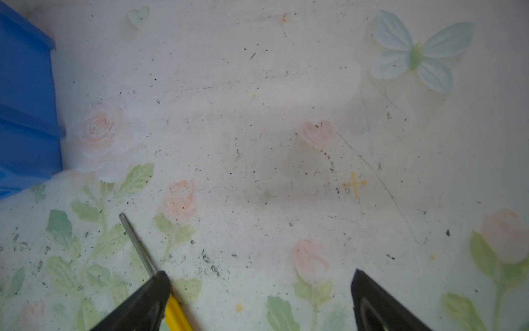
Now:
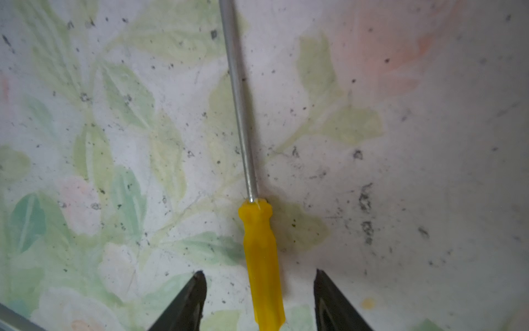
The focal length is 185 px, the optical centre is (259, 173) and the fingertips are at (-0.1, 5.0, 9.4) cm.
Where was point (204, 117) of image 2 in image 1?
[131, 265]
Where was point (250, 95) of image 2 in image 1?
[144, 245]
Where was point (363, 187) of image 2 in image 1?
[202, 253]
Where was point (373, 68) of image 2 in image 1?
[180, 212]
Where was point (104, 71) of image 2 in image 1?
[87, 271]
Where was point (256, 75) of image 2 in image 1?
[144, 237]
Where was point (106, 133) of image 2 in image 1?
[92, 299]
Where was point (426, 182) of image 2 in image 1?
[221, 236]
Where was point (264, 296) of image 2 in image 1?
out of view
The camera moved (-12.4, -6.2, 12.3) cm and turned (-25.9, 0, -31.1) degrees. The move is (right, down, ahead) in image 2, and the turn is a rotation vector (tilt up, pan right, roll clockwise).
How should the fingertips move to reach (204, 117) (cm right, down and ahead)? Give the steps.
In image 1: (131, 265)
Lens distortion: small
Corrected for the turn = (131, 265) rotated by (25.9, 0, 31.1) degrees = (129, 104)
Parallax in x = 129 - 204 = -75 px
Pixels from centre = 129 - 259 = -130 px
Depth = (focal length * move right - pixels from centre * move ahead) / parallax = (185 * (-12.4) - (-130) * 12.3) / (-75) = (-2294 - (-1599)) / (-75) = -695 / (-75) = 9.3 cm
Right of the camera ~ -2.8 cm
Down from the camera ~ -2.6 cm
From the fingertips = (right, down, depth) - fingertips = (-2.8, -2.6, 9.3) - (-0.1, 5.0, 9.4) = (-2.7, -7.6, -0.1) cm
Between the fingers? no
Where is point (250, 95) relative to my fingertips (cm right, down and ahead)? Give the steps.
In image 1: (144, 245)
Lens distortion: small
Corrected for the turn = (144, 245) rotated by (25.9, 0, 31.1) degrees = (145, 93)
Parallax in x = 145 - 250 = -105 px
Pixels from centre = 145 - 259 = -114 px
Depth = (focal length * move right - pixels from centre * move ahead) / parallax = (185 * (-12.4) - (-114) * 12.3) / (-105) = (-2294 - (-1402.2)) / (-105) = -891.8 / (-105) = 8.5 cm
Right of the camera ~ -0.4 cm
Down from the camera ~ -3.3 cm
From the fingertips = (right, down, depth) - fingertips = (-0.4, -3.3, 8.5) - (-0.1, 5.0, 9.4) = (-0.3, -8.3, -0.9) cm
Between the fingers? no
